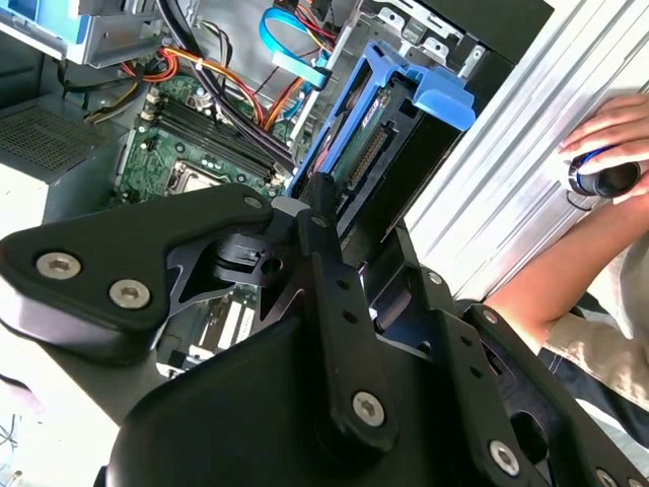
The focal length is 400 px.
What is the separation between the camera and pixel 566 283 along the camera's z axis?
1.623ft

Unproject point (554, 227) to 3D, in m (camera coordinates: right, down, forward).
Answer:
(0.293, -0.017, 0.506)

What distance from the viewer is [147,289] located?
70 millimetres

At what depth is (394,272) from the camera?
13.1 centimetres

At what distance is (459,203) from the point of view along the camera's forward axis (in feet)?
1.62

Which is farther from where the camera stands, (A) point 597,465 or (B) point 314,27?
(B) point 314,27

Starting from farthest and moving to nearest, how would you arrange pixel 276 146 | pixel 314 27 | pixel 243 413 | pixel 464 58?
pixel 276 146 > pixel 314 27 > pixel 464 58 > pixel 243 413

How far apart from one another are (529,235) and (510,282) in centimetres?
6.8

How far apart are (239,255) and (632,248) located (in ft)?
1.89

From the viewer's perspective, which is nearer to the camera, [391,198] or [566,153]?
[391,198]

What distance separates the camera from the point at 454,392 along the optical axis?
0.08 meters

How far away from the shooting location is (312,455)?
0.06m

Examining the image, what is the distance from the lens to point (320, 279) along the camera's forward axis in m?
0.09

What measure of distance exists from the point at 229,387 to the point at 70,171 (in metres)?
0.36

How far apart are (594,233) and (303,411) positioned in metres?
0.55

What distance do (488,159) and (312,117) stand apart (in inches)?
9.93

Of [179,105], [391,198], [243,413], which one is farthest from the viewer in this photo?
[179,105]

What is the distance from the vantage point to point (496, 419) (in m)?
0.07

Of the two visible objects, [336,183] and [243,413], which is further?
[336,183]

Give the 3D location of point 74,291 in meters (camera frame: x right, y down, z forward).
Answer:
(-0.040, 0.008, 0.064)

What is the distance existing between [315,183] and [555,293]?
0.46 metres

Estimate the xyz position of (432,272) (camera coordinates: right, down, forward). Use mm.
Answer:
(34, 10, 127)

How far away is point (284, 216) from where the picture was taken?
0.12 metres
